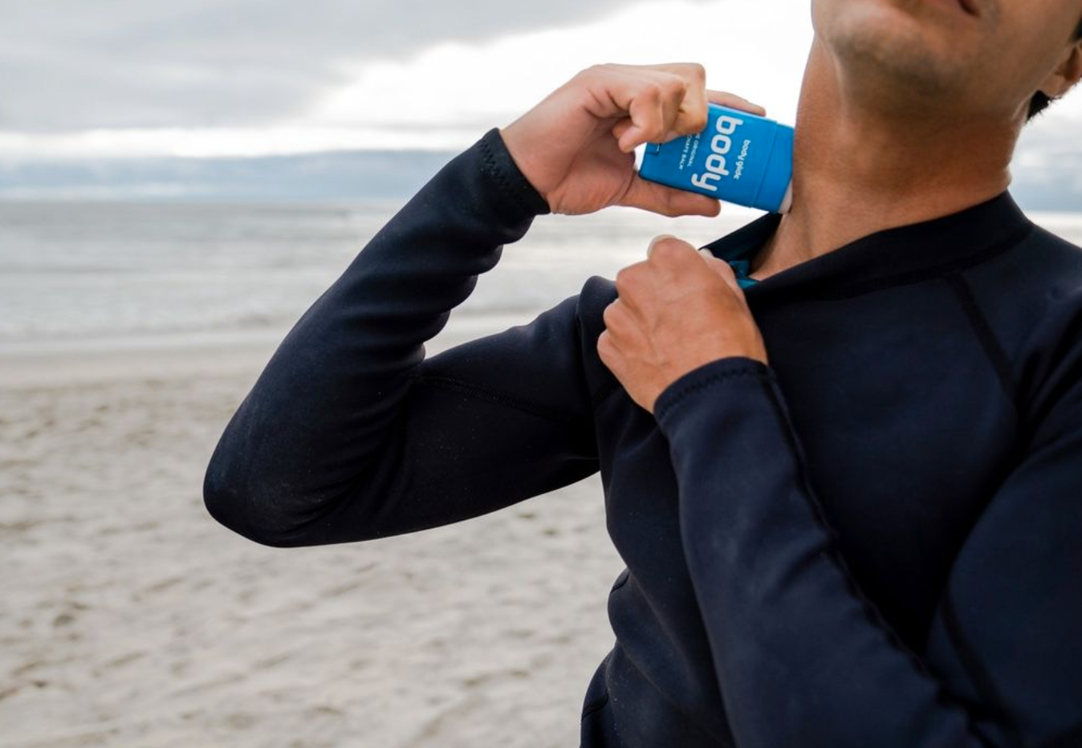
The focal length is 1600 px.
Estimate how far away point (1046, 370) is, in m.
0.81
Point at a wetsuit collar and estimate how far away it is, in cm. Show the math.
Pixel: (884, 252)
Opposite edges: (718, 255), (1034, 226)
Size in the image = √((1034 - 718)² + (255 - 226)²) = 317 px
Physical size ≈ 17.4 cm
Depth = focal length · physical size / size in the image = 1600 · 17.4 / 317 = 87.8 cm
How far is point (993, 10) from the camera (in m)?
0.83
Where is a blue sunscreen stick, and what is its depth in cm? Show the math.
Pixel: (728, 160)
Opposite edges: (643, 156), (792, 164)
Size in the image = √((792 - 643)² + (164 - 156)²) = 149 px
Physical size ≈ 8.9 cm
Depth = focal length · physical size / size in the image = 1600 · 8.9 / 149 = 95.6 cm
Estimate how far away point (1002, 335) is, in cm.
82.8
